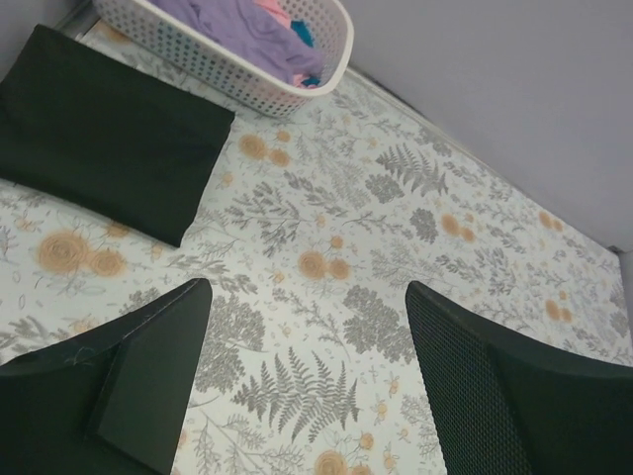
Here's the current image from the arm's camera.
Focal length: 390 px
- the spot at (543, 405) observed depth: 6 cm
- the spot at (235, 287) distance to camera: 45 cm
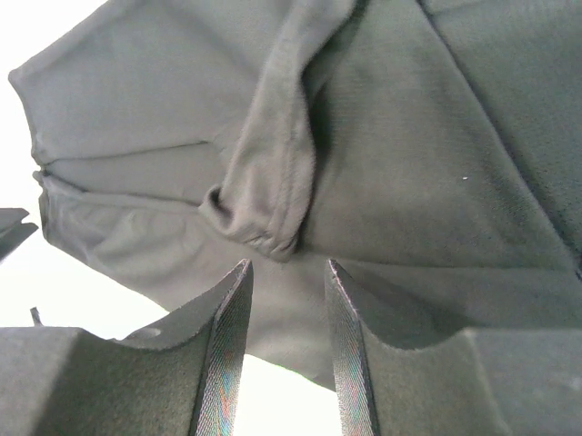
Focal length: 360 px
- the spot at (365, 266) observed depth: 16 cm
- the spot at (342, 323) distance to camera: 10 cm
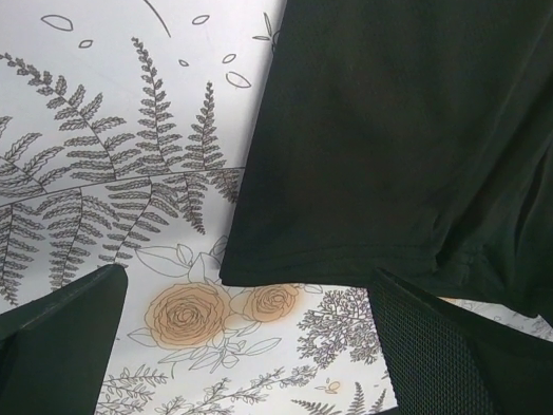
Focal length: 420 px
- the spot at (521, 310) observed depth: 27 cm
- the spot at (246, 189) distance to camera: 17 cm
